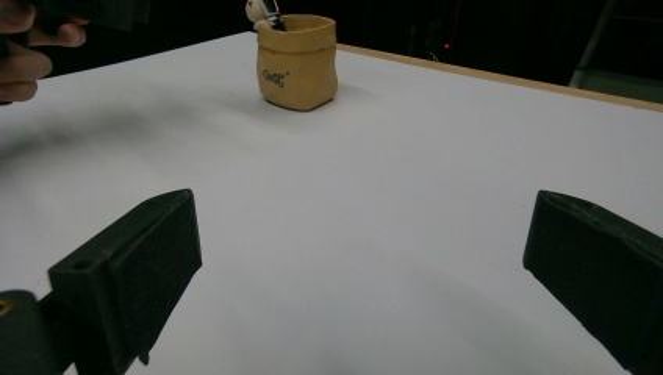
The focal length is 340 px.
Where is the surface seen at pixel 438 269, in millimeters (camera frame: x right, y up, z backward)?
(56, -43, -177)

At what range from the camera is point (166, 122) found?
13.02 inches

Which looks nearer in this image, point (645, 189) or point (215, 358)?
point (215, 358)

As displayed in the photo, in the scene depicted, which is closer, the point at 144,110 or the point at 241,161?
the point at 241,161

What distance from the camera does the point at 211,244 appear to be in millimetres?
196

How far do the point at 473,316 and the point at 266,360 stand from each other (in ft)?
0.306

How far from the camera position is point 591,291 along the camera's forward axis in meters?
0.071

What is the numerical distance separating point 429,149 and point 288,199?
4.93 inches

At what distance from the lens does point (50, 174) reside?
26.1cm

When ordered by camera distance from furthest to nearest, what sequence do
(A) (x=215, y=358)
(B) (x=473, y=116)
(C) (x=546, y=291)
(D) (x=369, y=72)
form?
(D) (x=369, y=72), (B) (x=473, y=116), (C) (x=546, y=291), (A) (x=215, y=358)

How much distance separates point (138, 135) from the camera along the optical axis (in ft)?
1.023

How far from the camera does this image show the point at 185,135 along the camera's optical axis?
0.308m

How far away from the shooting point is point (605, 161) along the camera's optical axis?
25.6 centimetres

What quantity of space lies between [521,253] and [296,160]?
0.166 m

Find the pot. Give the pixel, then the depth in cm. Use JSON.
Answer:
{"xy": [299, 64], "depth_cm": 31.5}

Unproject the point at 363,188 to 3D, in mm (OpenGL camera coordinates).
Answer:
(23, -1, -237)

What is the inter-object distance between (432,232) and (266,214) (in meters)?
0.102

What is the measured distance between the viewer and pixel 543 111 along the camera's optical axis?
0.332 metres
